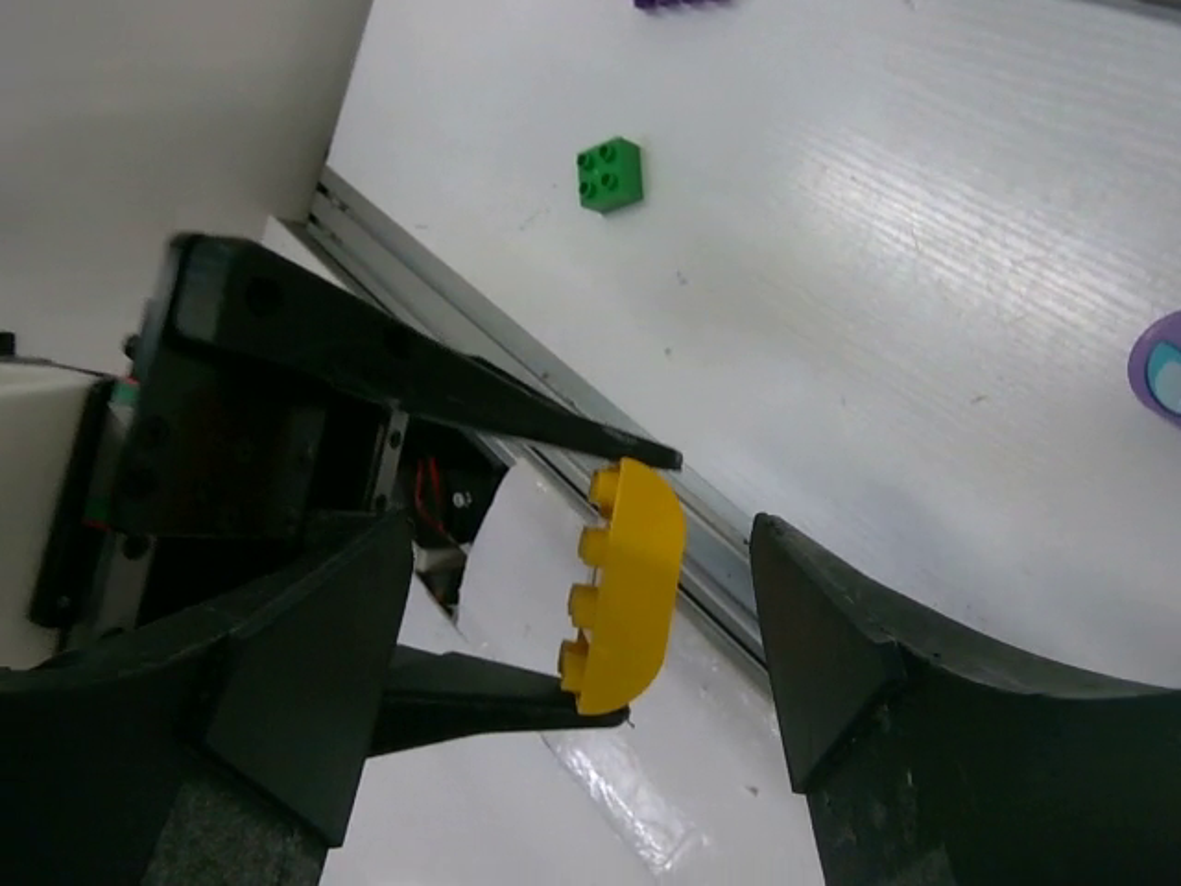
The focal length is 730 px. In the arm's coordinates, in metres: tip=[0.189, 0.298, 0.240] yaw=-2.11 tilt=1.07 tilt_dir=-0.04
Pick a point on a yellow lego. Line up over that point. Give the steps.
Yellow lego: pixel (620, 617)
Going straight down, the gripper lands at: (689, 517)
Error right in the image ≈ -0.013 m
Error up in the image ≈ -0.024 m
Image right, in the arm's axes = (cos(yaw), sin(yaw)) = (cos(-2.11), sin(-2.11)) = (-0.513, -0.858)
Image up, in the arm's axes = (-sin(yaw), cos(yaw)) = (0.858, -0.513)
Move = error right * image right + error up * image up = -0.013 * (-0.513, -0.858) + (-0.024) * (0.858, -0.513) = (-0.014, 0.023) m
Goal = tip + move = (0.189, 0.298) + (-0.014, 0.023) = (0.175, 0.321) m
Distance to move = sqrt((-0.014)^2 + 0.023^2) = 0.027 m
Lined up to begin with (within 0.02 m)? 0.027 >= 0.02, so no
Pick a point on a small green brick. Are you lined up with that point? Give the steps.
Small green brick: pixel (609, 167)
Going straight down, the gripper lands at: (689, 517)
Error right in the image ≈ -0.161 m
Error up in the image ≈ 0.174 m
Image right, in the arm's axes = (cos(yaw), sin(yaw)) = (cos(-2.11), sin(-2.11)) = (-0.513, -0.858)
Image up, in the arm's axes = (-sin(yaw), cos(yaw)) = (0.858, -0.513)
Move = error right * image right + error up * image up = -0.161 * (-0.513, -0.858) + 0.174 * (0.858, -0.513) = (0.232, 0.049) m
Goal = tip + move = (0.189, 0.298) + (0.232, 0.049) = (0.421, 0.347) m
Distance to move = sqrt(0.232^2 + 0.049^2) = 0.237 m
Lined up (within 0.02 m)? 0.237 >= 0.02, so no
